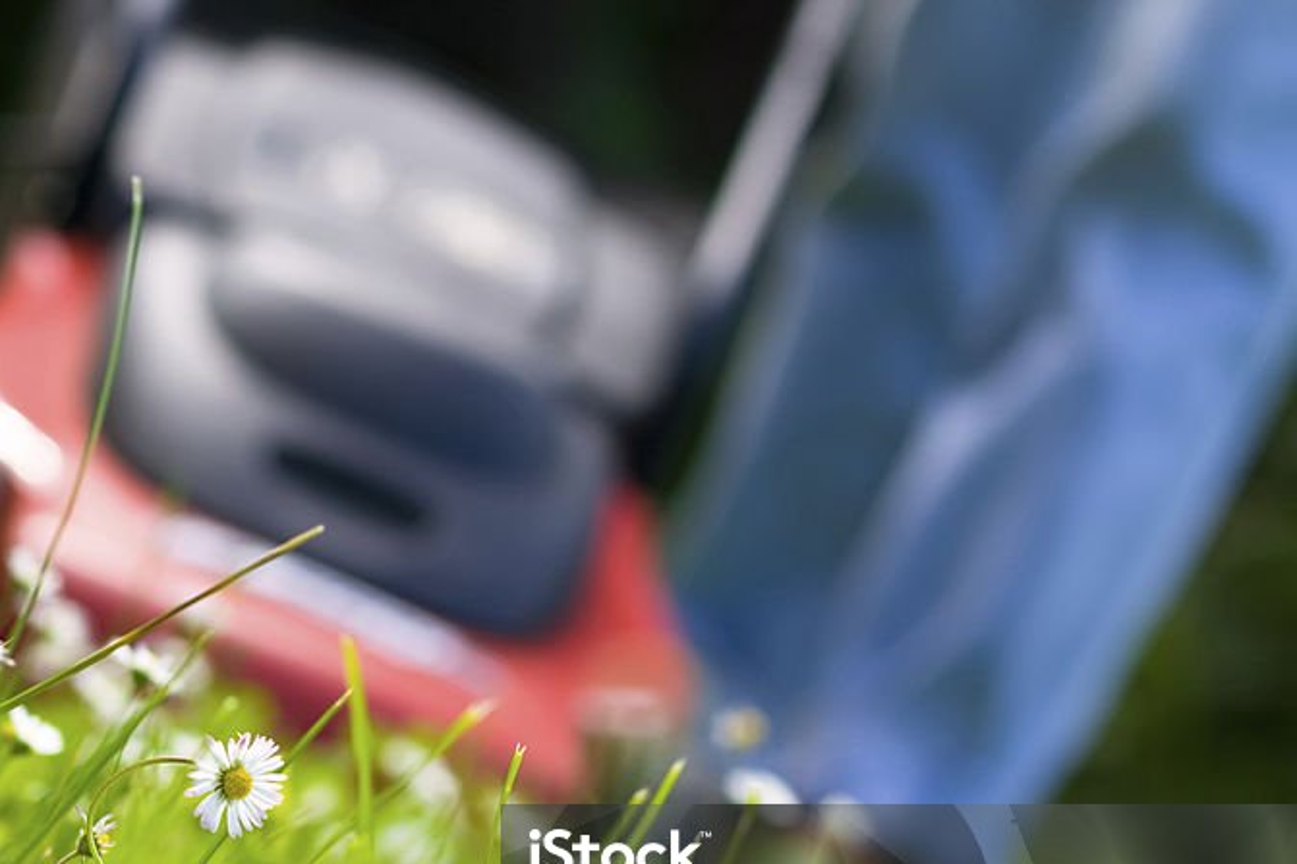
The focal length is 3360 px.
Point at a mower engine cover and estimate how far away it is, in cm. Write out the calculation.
Location: (383, 327)
Endpoints: (140, 72), (590, 547)
Span in pixels = sqrt((590 - 140)^2 + (547 - 72)^2) = 654 px
Actual span ≈ 26.1 cm
Distance from the camera = focal length * actual span / span in pixels = 3360 * 26.1 / 654 = 134.1 cm
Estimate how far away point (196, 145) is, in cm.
138.4
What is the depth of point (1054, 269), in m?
1.411
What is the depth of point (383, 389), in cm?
130.3
